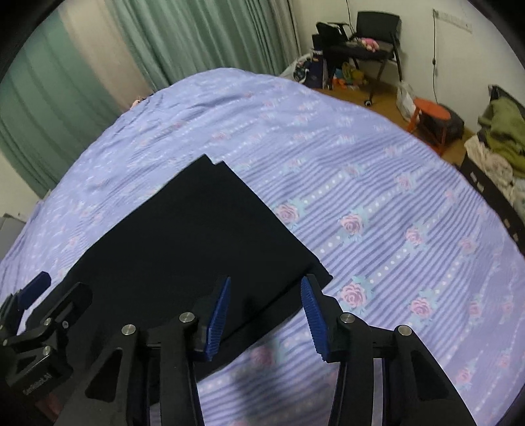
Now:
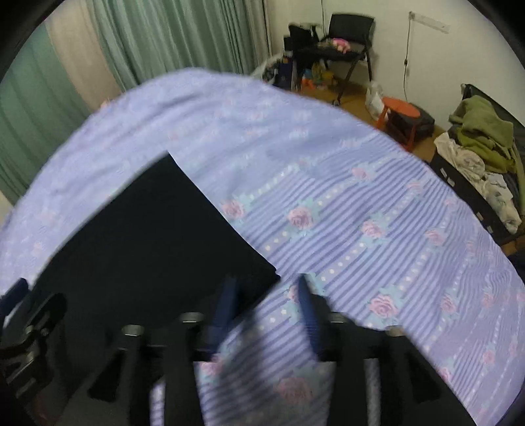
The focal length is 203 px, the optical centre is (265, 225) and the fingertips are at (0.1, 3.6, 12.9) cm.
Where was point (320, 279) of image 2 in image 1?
[369, 281]
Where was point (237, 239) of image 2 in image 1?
[292, 240]
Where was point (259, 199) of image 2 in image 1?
[312, 204]
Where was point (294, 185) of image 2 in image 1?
[346, 192]
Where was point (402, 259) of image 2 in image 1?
[439, 265]
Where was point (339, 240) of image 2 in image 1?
[386, 245]
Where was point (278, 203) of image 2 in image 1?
[331, 208]
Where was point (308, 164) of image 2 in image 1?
[356, 172]
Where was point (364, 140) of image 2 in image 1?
[404, 148]
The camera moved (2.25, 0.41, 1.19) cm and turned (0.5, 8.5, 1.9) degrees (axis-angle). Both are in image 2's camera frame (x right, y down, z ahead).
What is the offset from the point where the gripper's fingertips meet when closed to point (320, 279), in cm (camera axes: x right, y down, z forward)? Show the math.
Same point in image 1: (369, 281)
Lens distortion: too large to triangulate
Depth by eye ≈ 13.8 cm
Right of the camera ≈ 3.9 cm
Down from the camera ≈ 3.9 cm
From the fingertips = (right, down, depth) - fingertips = (3.9, 3.9, 13.8) - (0.1, 3.6, 12.9) = (3.8, 0.3, 0.9) cm
Between the fingers? maybe
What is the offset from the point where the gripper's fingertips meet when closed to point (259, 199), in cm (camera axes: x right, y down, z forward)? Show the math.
Same point in image 1: (312, 204)
Lens distortion: too large to triangulate
Depth by eye ≈ 18.3 cm
Right of the camera = (x - centre x) * depth / focal length = (259 - 265) * 18.3 / 203 = -0.5 cm
Down from the camera = (y - centre y) * depth / focal length = (199 - 225) * 18.3 / 203 = -2.3 cm
From the fingertips = (right, down, depth) - fingertips = (-0.5, -2.3, 18.3) - (0.1, 3.6, 12.9) = (-0.6, -5.9, 5.4) cm
Between the fingers? no
